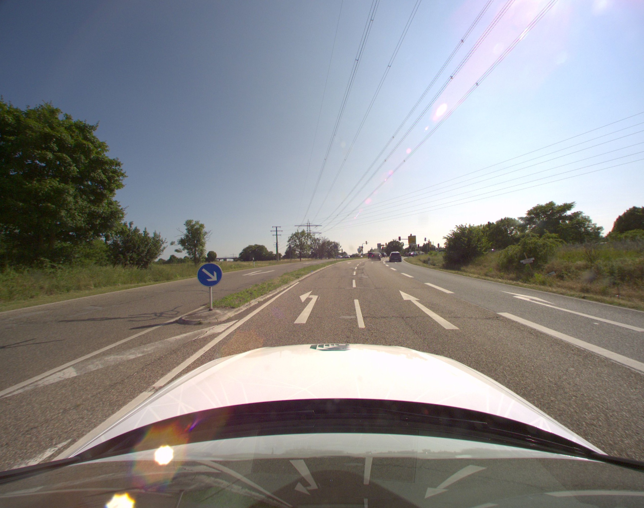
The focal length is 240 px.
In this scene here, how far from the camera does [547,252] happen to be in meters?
14.2

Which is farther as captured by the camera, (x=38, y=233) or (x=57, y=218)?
(x=38, y=233)

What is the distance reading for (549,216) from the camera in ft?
148

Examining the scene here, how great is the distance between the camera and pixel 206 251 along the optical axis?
24.3m

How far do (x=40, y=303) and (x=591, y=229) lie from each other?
72.0 metres

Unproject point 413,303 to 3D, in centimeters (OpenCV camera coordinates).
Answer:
(259, 150, 718)

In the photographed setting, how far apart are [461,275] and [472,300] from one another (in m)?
8.91

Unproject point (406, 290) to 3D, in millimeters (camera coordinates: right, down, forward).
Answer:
(3263, 1506, 9796)

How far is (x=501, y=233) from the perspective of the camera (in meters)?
54.0

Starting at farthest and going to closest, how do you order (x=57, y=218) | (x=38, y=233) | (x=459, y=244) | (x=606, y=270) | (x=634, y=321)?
(x=459, y=244)
(x=38, y=233)
(x=57, y=218)
(x=606, y=270)
(x=634, y=321)

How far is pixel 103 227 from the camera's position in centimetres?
1370

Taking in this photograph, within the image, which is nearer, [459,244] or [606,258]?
[606,258]

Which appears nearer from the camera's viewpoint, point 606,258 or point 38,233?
point 606,258

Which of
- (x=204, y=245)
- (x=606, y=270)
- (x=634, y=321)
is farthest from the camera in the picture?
(x=204, y=245)

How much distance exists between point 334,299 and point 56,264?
551 inches

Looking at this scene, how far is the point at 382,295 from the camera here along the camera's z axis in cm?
859

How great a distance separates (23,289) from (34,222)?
282 cm

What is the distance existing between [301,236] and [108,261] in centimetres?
4075

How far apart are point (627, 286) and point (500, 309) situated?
7061 millimetres

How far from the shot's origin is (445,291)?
9.36m

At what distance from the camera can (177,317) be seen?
19.7 ft

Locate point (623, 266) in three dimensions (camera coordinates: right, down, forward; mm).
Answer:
(11838, 548, 9609)

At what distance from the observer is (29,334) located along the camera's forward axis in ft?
16.1
